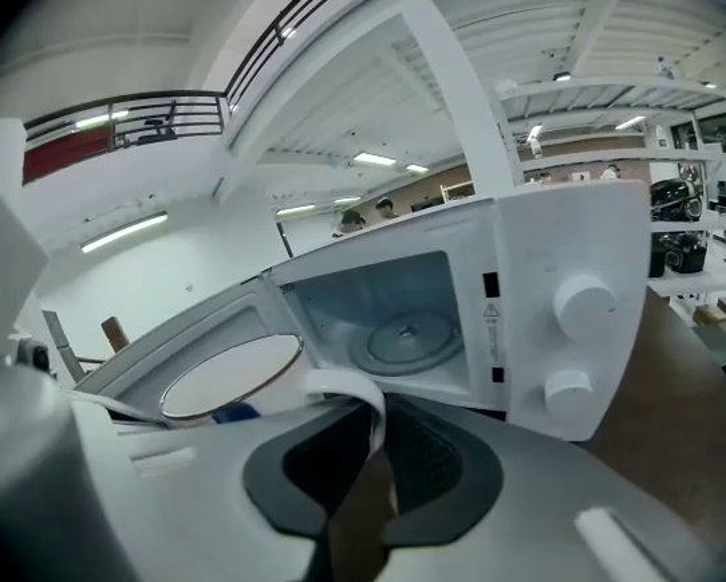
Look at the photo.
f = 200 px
point (x=210, y=280) observed depth ... 2.87 m.
closer: point (x=549, y=370) or point (x=352, y=291) ... Point (x=549, y=370).
closer one (point (x=472, y=305), point (x=206, y=220)) ... Point (x=472, y=305).
nearer the camera, point (x=219, y=248) or point (x=260, y=201) ... Point (x=219, y=248).
spatial distance point (x=549, y=370) to point (x=472, y=305) ... 0.08 m.
dist point (x=206, y=220) to point (x=352, y=291) ... 3.68 m.
